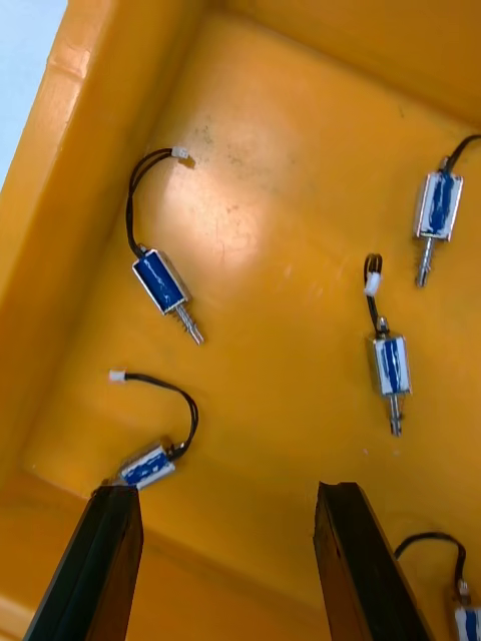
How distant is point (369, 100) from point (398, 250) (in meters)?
0.076

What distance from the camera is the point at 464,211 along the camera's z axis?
196mm

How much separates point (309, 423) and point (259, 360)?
0.144 feet

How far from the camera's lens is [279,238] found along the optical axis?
203 millimetres

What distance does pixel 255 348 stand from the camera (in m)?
0.210

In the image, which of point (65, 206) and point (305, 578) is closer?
point (65, 206)

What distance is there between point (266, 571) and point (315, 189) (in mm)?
213

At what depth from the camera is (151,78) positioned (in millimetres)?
175

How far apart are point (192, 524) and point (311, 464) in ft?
0.249

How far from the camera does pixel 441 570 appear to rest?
0.216 metres

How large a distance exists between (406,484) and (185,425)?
0.408 feet

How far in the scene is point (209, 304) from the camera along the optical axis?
0.209 meters

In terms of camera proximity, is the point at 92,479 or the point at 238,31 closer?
the point at 238,31

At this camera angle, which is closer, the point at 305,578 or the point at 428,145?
the point at 428,145

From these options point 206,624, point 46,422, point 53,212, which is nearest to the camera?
point 53,212

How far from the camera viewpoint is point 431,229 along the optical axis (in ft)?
0.604

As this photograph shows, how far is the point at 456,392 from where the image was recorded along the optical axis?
205 mm

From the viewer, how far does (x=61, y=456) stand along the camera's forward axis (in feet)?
0.730

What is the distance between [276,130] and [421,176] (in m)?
0.076

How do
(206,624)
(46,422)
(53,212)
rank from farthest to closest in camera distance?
(46,422), (206,624), (53,212)

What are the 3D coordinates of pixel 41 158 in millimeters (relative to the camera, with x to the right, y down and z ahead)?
(-69, -55, 141)

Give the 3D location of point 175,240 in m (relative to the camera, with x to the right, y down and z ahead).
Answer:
(-0.029, -0.037, 0.206)

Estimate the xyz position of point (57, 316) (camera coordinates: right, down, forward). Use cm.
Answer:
(-8.7, 0.3, 19.7)
